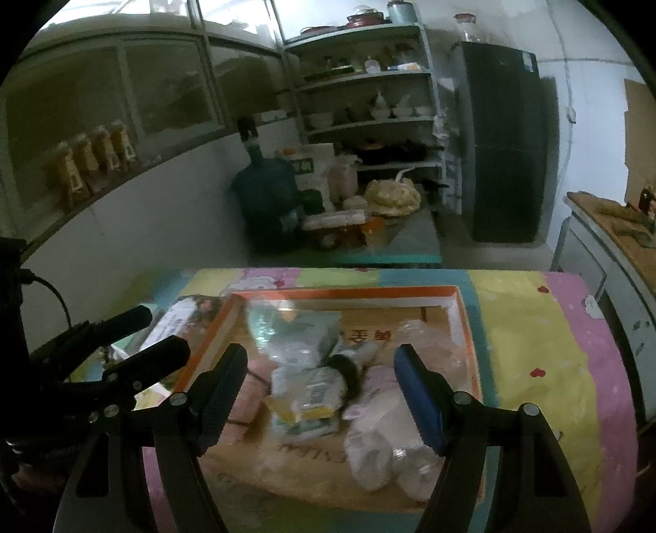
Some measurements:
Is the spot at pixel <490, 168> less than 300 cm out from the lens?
yes
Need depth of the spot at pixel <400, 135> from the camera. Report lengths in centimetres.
166.5
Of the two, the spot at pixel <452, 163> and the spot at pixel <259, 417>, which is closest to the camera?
spot at pixel <259, 417>
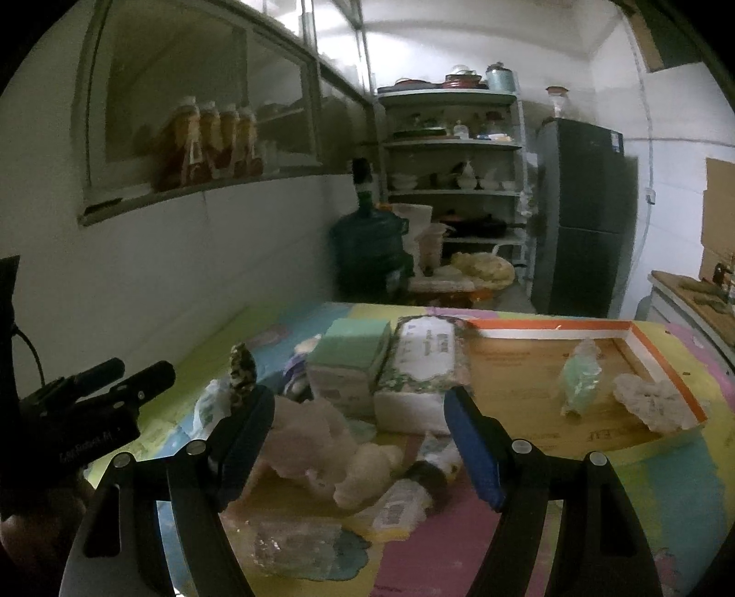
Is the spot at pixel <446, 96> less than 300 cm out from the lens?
yes
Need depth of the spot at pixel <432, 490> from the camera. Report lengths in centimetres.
16.2
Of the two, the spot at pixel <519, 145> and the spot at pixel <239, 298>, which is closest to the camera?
spot at pixel <239, 298>
